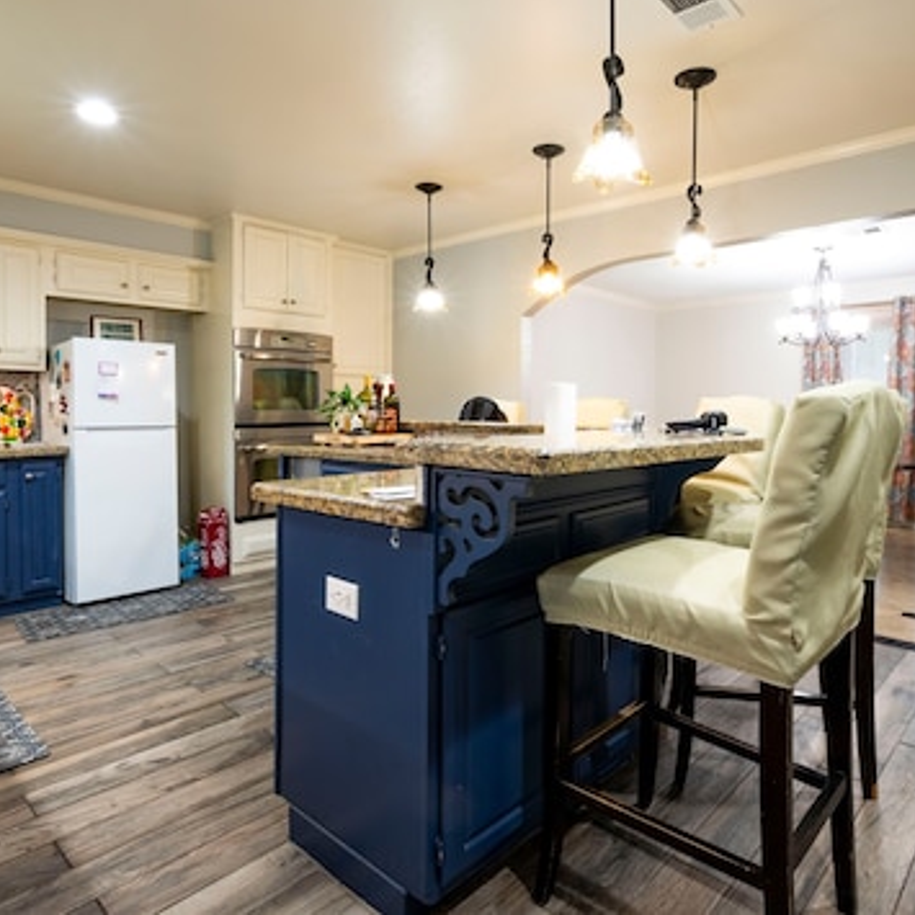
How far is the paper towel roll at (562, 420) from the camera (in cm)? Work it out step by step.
Edge pixels: (561, 381), (560, 450)
Physical size ≈ 18.9 cm
Size in pixels = √((561 - 560)² + (450 - 381)²) = 69 px
Focal length ≈ 650 px
Distance from the camera = focal length × physical size / size in pixels = 650 × 18.9 / 69 = 178.0 cm
